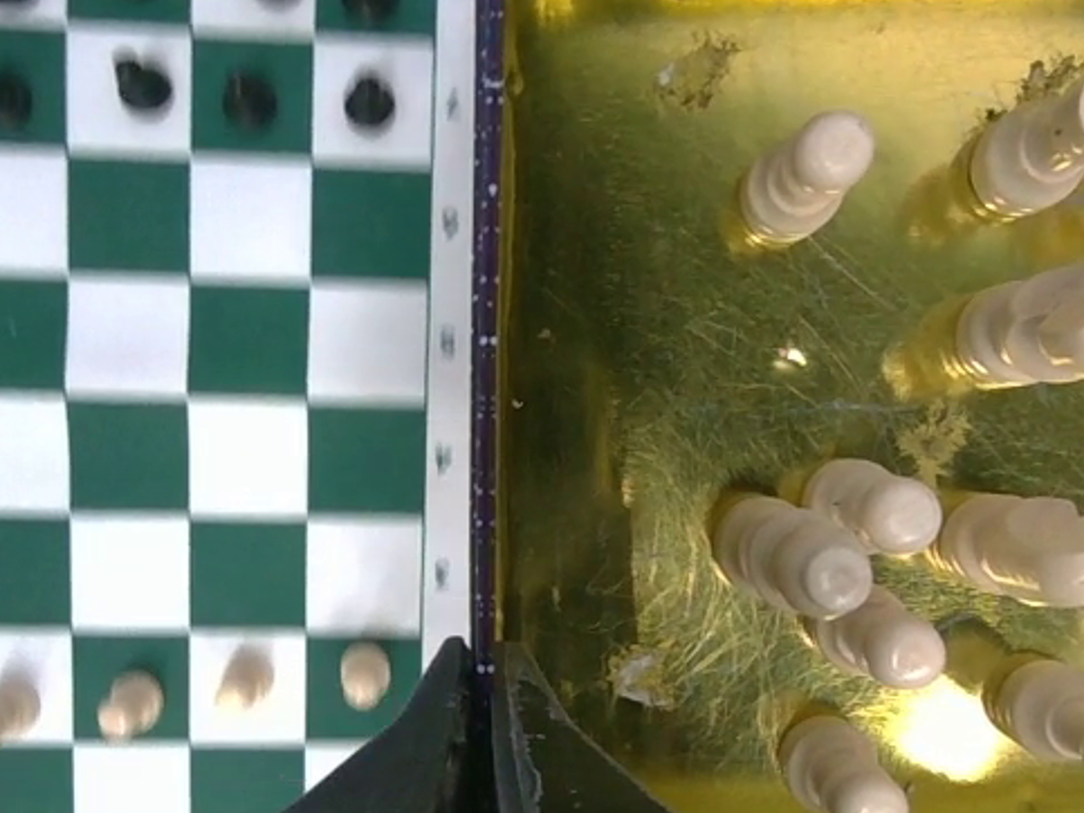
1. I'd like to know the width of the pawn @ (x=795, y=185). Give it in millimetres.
14 millimetres
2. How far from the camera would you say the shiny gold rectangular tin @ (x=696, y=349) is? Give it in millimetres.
179 millimetres
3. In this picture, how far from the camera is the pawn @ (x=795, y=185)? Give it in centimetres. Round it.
16 centimetres
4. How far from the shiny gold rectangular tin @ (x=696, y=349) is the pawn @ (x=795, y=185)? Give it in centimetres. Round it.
3 centimetres
